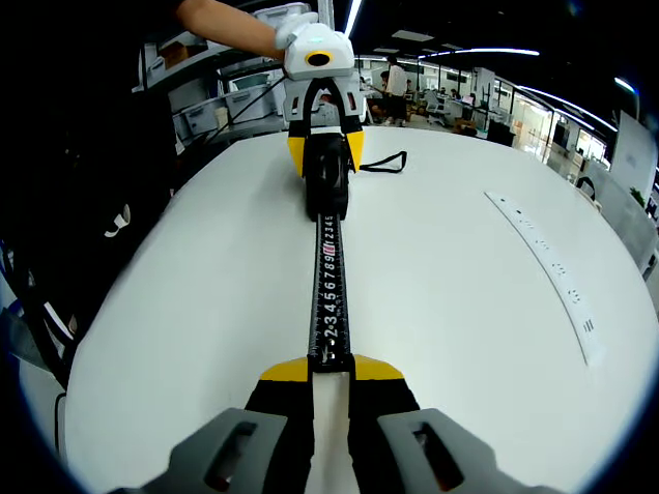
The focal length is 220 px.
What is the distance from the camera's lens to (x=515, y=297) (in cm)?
14.2

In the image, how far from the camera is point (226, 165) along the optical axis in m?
0.44

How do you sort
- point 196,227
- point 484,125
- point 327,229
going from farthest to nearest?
point 484,125
point 196,227
point 327,229

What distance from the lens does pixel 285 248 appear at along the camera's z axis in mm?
210

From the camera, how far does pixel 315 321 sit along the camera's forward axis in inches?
5.35

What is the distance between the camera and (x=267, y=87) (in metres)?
1.06

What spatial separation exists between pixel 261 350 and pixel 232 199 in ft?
0.78

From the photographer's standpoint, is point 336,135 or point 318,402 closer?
point 318,402

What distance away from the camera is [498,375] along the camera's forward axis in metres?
0.10

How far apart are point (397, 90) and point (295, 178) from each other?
3796 mm

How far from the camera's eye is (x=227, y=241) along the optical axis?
22.6 cm

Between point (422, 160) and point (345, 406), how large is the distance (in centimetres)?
41.3

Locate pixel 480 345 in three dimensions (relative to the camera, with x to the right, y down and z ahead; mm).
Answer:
(109, 70, 119)

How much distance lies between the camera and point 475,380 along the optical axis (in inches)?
3.99

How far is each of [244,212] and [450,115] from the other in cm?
536.0

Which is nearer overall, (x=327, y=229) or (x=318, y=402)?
(x=318, y=402)

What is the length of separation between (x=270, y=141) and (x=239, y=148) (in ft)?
0.30

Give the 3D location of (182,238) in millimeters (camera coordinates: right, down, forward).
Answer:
(-190, -12, 239)

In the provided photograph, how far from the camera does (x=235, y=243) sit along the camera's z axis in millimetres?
221

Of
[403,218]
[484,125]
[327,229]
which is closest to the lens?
[327,229]

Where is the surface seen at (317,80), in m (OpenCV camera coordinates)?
(-0.016, -0.209, 0.216)

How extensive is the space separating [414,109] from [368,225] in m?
5.65
